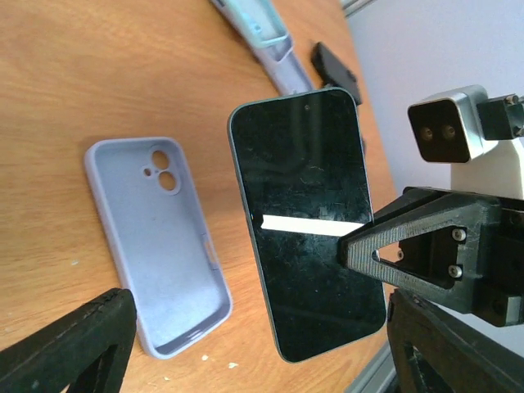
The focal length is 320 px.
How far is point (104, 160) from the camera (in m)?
0.217
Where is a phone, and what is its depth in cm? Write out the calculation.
Position in the image: (295, 143)
Edges: (287, 96), (337, 346)
Apparent size = √((337 - 287)² + (346 - 96)²) = 255 px
Real size ≈ 14.3 cm
Depth = focal length × real size / apparent size = 320 × 14.3 / 255 = 17.9 cm
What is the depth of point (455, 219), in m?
0.172
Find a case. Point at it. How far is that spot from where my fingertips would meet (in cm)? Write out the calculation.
Where the fingertips would meet: at (261, 307), depth ≈ 9.5 cm
Case: at (157, 233), depth ≈ 23.4 cm
Ahead = object depth - fingertip depth = 23.4 - 9.5 = 13.9 cm
Right of the fingertips ≈ -7.5 cm
Down from the fingertips ≈ -0.5 cm
Distance = √(ahead² + right² + down²) = √(13.9² + (-7.5)² + (-0.5)²) = 15.8 cm
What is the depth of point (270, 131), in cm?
16.4
